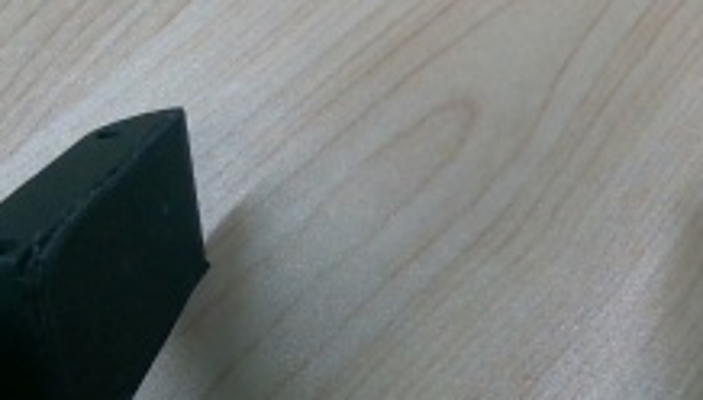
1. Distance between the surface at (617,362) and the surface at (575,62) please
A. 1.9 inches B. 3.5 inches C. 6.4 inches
A
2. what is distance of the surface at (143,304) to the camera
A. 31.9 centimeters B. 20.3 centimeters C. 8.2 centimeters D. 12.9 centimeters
C
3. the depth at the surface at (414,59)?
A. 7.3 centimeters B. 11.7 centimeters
B
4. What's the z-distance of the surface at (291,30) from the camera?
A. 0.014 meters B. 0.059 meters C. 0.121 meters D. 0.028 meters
C
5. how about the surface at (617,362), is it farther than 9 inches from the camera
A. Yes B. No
B
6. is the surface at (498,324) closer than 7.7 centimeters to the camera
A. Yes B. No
B
